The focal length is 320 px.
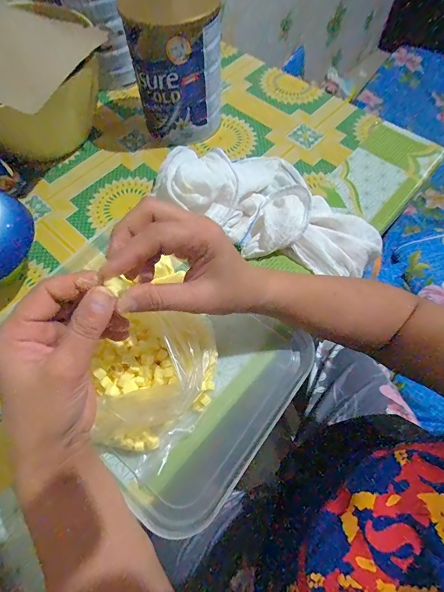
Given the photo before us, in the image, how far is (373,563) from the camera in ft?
0.794

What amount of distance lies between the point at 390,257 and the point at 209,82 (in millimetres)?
925

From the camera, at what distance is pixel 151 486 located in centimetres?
30.3

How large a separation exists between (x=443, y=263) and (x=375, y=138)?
2.782 ft

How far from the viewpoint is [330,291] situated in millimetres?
321

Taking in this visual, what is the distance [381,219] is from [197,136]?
34.9 centimetres

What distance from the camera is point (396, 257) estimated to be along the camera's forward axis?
3.724ft

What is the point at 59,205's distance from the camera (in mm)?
462

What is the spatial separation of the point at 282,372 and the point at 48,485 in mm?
233

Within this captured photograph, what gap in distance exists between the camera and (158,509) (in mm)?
296

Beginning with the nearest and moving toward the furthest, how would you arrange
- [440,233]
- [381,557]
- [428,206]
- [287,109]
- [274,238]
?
[381,557] < [274,238] < [287,109] < [440,233] < [428,206]

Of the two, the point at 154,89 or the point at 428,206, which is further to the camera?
the point at 428,206

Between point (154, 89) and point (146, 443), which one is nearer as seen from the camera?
point (146, 443)

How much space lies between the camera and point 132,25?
395 millimetres

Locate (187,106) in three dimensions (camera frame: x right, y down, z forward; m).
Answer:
(-0.050, -0.277, 0.465)

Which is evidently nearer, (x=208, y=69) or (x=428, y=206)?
(x=208, y=69)

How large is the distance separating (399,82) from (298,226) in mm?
2385

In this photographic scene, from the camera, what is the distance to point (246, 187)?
16.77 inches

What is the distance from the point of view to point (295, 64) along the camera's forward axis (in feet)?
4.476

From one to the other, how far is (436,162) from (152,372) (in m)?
0.532

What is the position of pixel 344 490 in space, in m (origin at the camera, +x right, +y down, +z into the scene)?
(0.121, 0.192, 0.313)

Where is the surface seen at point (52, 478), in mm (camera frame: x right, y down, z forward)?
(-108, 117, 202)

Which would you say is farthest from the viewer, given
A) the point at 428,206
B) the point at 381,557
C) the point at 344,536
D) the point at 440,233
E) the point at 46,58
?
the point at 428,206
